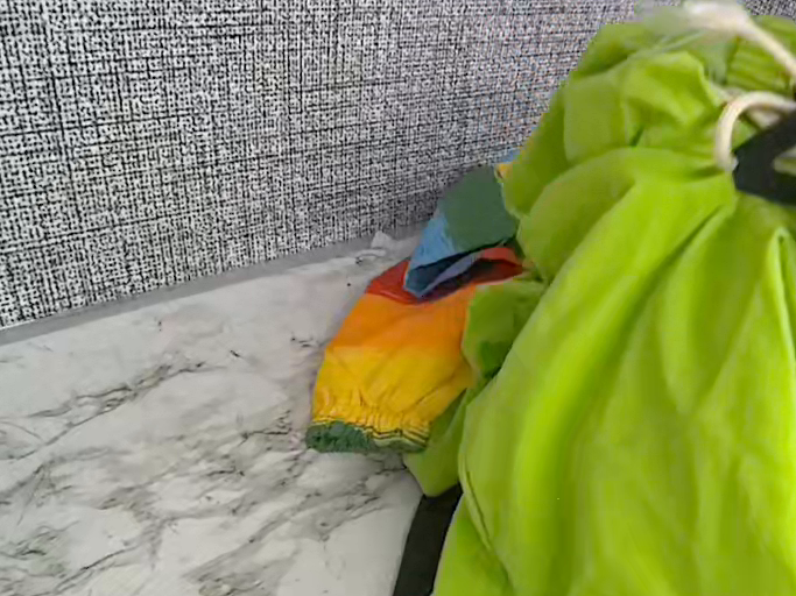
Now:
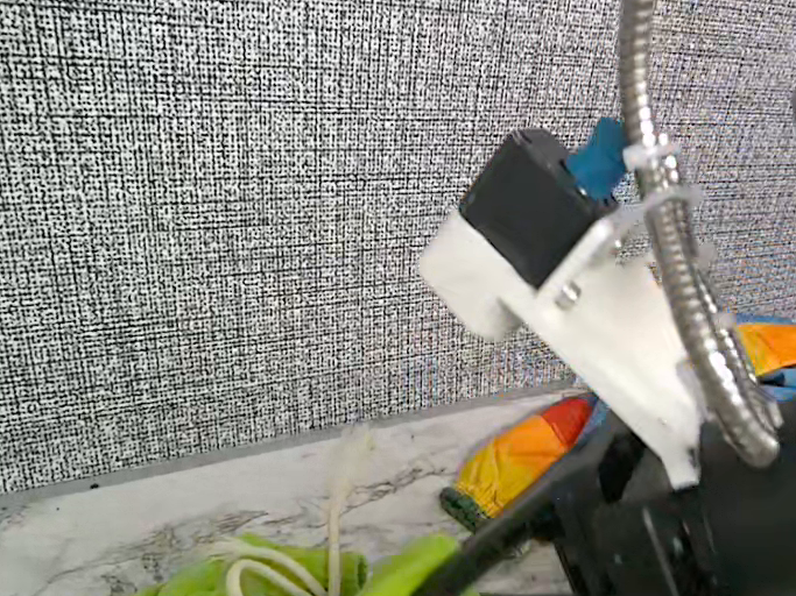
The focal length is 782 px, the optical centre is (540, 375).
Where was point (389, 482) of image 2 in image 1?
[128, 387]
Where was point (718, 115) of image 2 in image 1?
out of view
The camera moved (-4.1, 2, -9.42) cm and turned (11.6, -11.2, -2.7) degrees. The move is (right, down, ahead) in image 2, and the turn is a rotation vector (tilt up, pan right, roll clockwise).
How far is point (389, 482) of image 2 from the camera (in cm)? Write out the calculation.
Same point in image 1: (128, 387)
Lens distortion: small
Corrected for the turn = (128, 387) rotated by (-11.6, 11.2, 2.7) degrees = (298, 526)
Disparity in x = 298 - 389 = -91 px
Pixels from centre = 298 - 540 = -242 px
Depth = (focal length × move right - pixels from centre × move ahead) / disparity = (782 × (-4.1) - (-242) × (-9.42)) / (-91) = (-3206.2 - 2279.64) / (-91) = -5485.84 / (-91) = 60.3 cm
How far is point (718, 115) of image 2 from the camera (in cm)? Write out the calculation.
Same point in image 1: out of view, so can't triangulate
Depth by eye ≈ 75.9 cm
